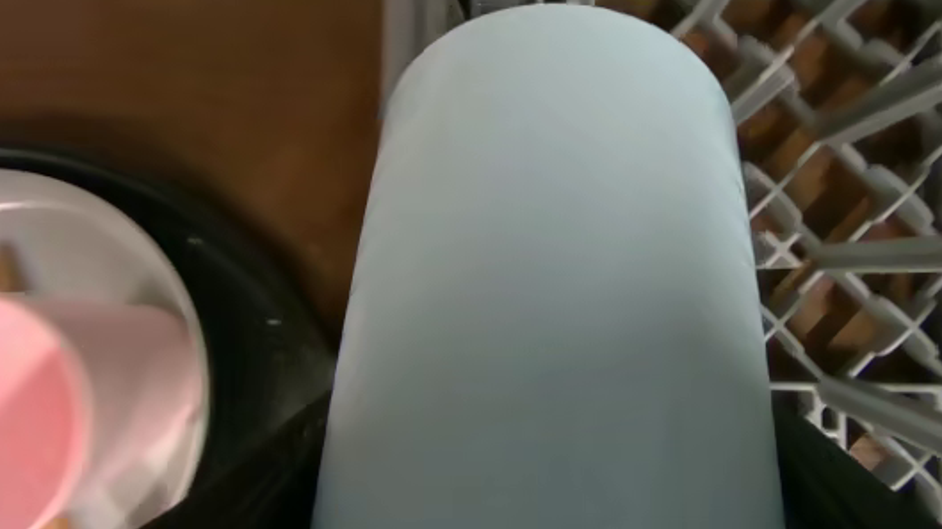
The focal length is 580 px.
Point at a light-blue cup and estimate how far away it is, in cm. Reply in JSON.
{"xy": [556, 248], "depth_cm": 7.4}
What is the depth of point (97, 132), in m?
0.26
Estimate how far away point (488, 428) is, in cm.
6.6
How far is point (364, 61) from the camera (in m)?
0.27
